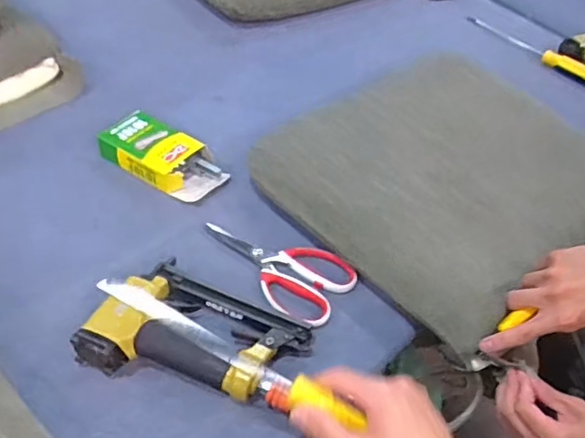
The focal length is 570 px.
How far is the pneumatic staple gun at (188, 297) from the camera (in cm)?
56.2
